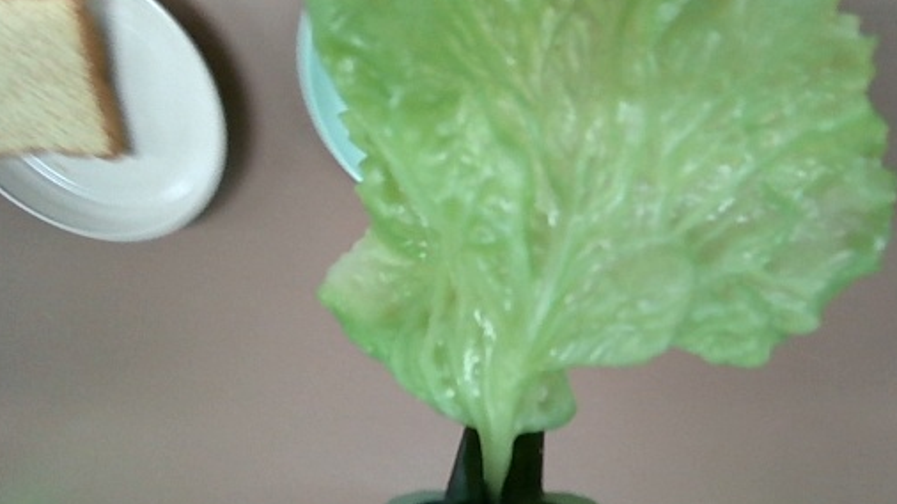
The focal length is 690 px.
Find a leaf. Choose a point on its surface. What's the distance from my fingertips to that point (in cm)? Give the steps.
Where the fingertips would meet: at (507, 468), depth ≈ 16.4 cm
Leaf: at (600, 144), depth ≈ 13.1 cm
Forward = object depth - fingertip depth = 13.1 - 16.4 = -3.3 cm
Right of the fingertips ≈ 2.0 cm
Down from the fingertips ≈ -7.4 cm
Total distance = √(forward² + right² + down²) = √((-3.3)² + 2.0² + (-7.4)²) = 8.3 cm
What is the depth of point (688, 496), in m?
0.59
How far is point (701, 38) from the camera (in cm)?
13.3
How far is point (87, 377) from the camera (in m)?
0.59
